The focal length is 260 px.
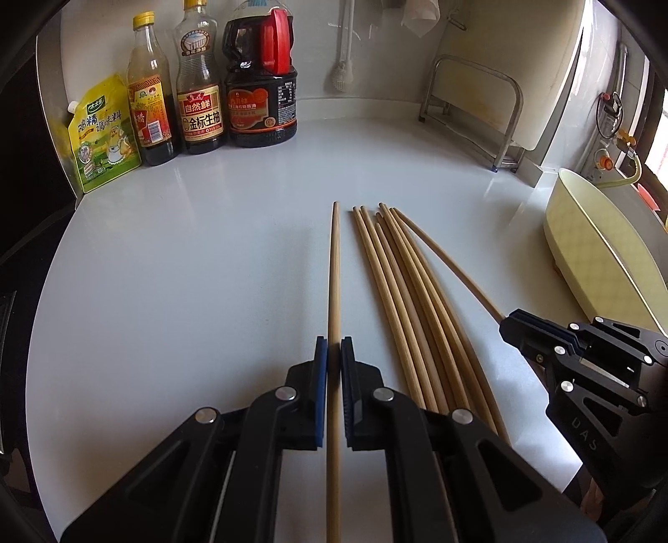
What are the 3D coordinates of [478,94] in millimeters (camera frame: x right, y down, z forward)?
(249, -317, 298)

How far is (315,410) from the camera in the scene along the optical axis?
73mm

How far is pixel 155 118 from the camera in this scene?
23.0cm

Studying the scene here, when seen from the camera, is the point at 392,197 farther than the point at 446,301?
Yes

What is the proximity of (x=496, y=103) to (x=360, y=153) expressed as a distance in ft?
0.842

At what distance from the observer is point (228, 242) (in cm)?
20.0

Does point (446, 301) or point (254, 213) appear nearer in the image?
point (446, 301)

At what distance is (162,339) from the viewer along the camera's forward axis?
0.143 meters

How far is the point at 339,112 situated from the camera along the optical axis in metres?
0.396

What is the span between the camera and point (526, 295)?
0.613 ft

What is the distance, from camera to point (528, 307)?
7.06 inches

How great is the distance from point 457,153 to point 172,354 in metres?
0.465

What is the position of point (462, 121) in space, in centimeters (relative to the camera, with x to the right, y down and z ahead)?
(27.8, -34.1, 42.2)

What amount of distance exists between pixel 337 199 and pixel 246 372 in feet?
0.584

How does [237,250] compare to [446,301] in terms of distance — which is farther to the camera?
[237,250]

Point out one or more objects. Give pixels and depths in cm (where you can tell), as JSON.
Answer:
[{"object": "yellow-green spouted pouch", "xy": [102, 134]}, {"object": "single light wooden chopstick", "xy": [334, 272], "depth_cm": 15.9}, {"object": "white countertop", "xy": [209, 259], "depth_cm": 18.7}, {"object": "yellow-capped bottle", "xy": [150, 90]}, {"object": "red handle", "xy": [279, 45]}]

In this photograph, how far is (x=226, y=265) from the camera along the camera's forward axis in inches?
7.27

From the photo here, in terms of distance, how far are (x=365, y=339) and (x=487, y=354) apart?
0.299 feet
